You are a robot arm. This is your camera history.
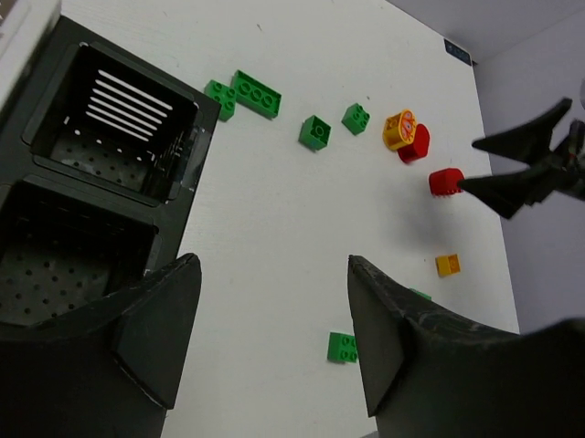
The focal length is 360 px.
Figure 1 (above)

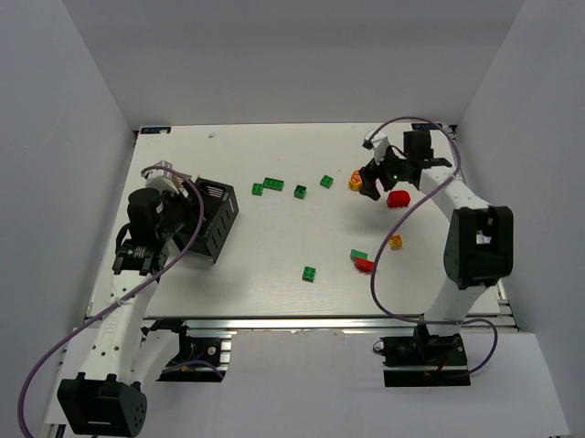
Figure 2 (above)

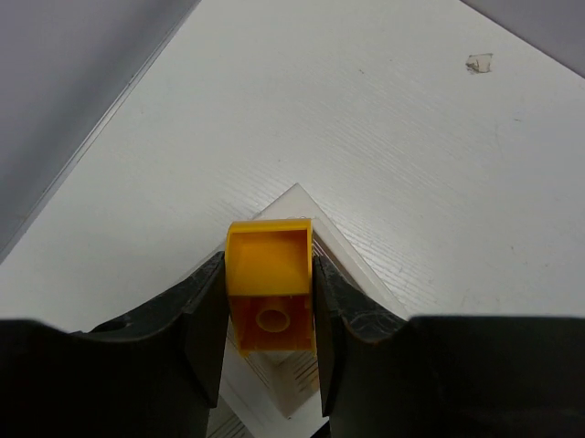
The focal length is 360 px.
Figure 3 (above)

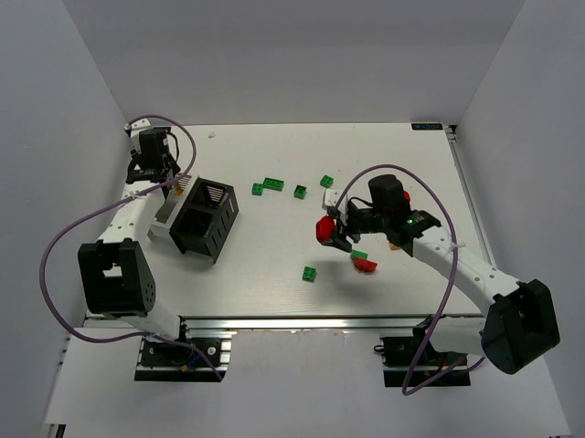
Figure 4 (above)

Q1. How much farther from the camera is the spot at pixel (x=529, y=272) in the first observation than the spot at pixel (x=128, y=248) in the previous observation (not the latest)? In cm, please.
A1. 45.0cm

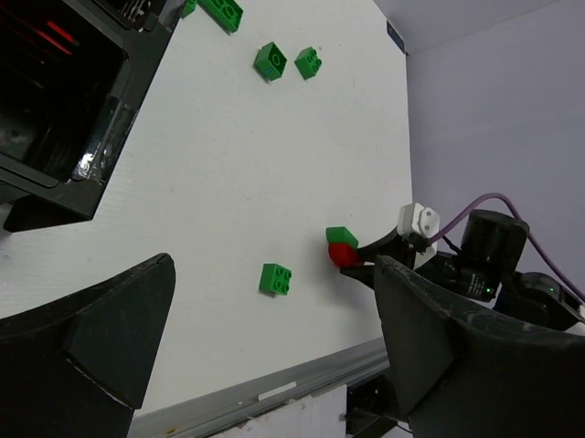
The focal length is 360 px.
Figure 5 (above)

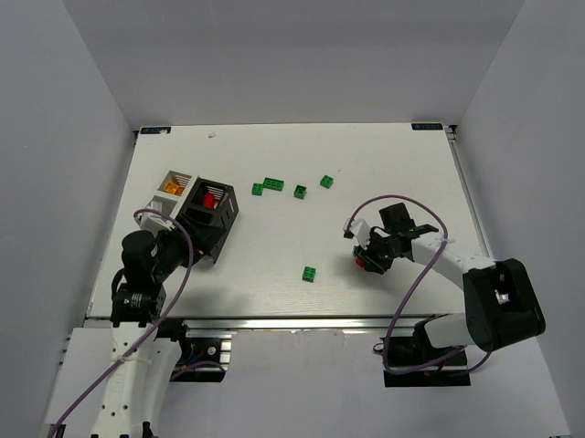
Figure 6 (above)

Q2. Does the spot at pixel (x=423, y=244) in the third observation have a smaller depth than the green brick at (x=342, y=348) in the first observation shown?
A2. yes

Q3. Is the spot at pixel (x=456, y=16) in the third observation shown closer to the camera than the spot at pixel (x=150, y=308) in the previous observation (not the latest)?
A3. no

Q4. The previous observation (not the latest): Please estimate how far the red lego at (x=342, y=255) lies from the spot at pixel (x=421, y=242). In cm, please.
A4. 13.4cm

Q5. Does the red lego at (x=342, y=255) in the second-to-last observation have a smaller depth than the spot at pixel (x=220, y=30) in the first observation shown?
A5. no

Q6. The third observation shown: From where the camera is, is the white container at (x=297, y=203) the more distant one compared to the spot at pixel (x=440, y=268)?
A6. no

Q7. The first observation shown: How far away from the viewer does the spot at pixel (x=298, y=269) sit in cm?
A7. 43.4cm

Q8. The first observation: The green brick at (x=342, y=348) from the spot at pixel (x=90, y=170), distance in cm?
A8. 32.9cm

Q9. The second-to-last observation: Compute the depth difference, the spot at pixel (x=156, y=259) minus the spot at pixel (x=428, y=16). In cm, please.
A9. -68.2cm

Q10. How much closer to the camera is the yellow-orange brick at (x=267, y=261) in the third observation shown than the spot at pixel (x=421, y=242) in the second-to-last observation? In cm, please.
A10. 29.0cm

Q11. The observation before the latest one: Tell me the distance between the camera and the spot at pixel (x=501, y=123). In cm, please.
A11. 80.3cm

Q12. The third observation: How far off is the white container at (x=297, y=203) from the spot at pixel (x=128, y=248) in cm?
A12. 18.9cm

